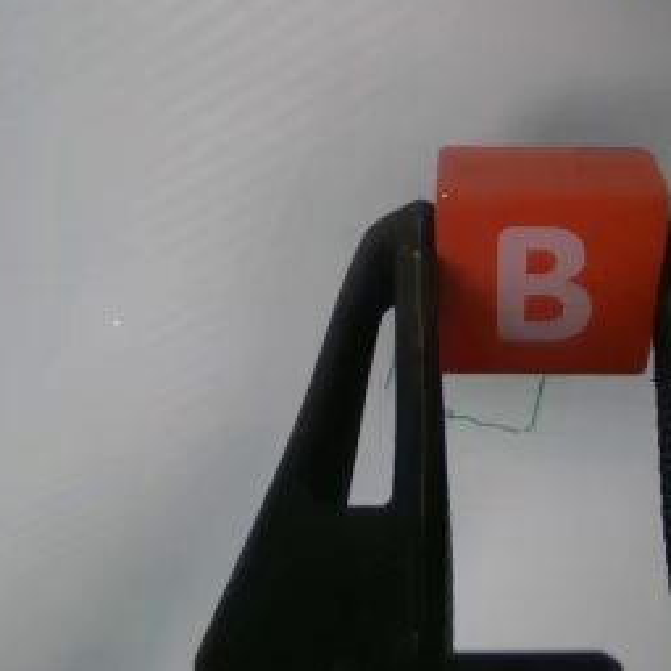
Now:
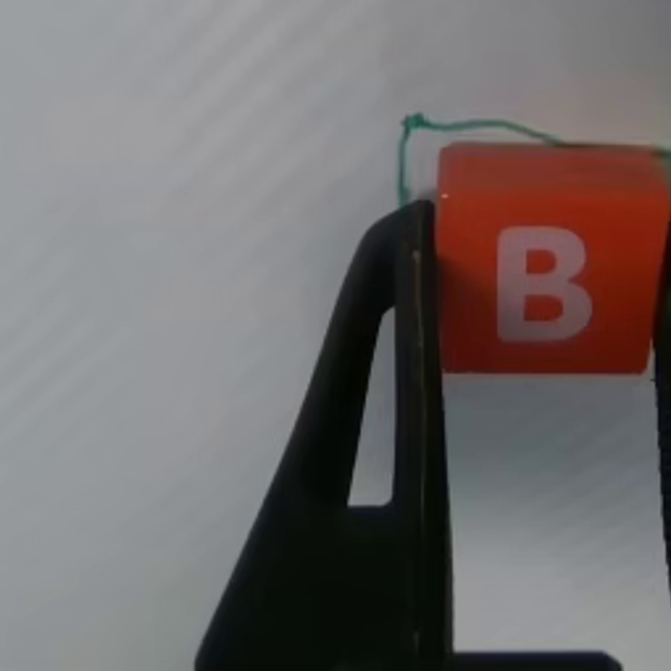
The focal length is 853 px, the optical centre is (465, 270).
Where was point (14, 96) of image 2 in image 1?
[183, 211]
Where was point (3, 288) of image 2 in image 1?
[133, 317]
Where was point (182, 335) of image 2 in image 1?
[244, 367]
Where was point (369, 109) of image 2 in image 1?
hidden
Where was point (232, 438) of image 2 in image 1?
[256, 435]
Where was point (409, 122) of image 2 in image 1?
hidden
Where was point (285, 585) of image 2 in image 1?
on the gripper
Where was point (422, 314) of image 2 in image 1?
on the gripper
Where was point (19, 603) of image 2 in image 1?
[63, 521]
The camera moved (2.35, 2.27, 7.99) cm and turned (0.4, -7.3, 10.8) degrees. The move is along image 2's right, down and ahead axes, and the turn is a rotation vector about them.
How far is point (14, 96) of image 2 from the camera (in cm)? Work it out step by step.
In image 1: (183, 211)
Lens distortion: small
Without the rotation = (183, 211) rotated by (-0.4, 7.3, -10.8) degrees = (294, 261)
Disparity in x = 294 − 14 = 280 px
Pixels from centre = 294 − 465 = -171 px
Depth = (focal length × move right − pixels from centre × move ahead) / disparity = (853 × 2.35 − (-171) × 7.99) / 280 = (2004.55 − (-1366.29)) / 280 = 3370.84 / 280 = 12.0 cm
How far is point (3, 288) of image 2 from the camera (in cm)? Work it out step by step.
In image 1: (133, 317)
Lens distortion: small
Without the rotation = (133, 317) rotated by (-0.4, 7.3, -10.8) degrees = (267, 370)
Disparity in x = 267 − 3 = 264 px
Pixels from centre = 267 − 465 = -198 px
Depth = (focal length × move right − pixels from centre × move ahead) / disparity = (853 × 2.35 − (-198) × 7.99) / 264 = (2004.55 − (-1582.02)) / 264 = 3586.57 / 264 = 13.6 cm
